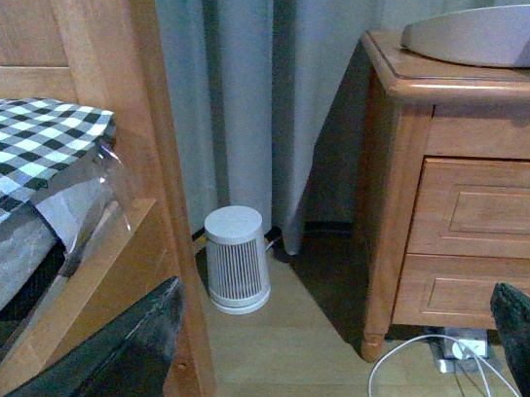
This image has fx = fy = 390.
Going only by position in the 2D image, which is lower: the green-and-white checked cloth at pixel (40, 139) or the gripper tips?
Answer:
The gripper tips.
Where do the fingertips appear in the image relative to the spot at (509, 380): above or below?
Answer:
Above.
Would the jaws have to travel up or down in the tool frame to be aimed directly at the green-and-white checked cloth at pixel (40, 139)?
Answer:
Down.
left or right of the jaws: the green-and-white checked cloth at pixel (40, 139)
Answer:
left
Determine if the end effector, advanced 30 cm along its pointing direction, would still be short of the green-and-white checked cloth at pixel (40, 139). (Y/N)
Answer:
N.
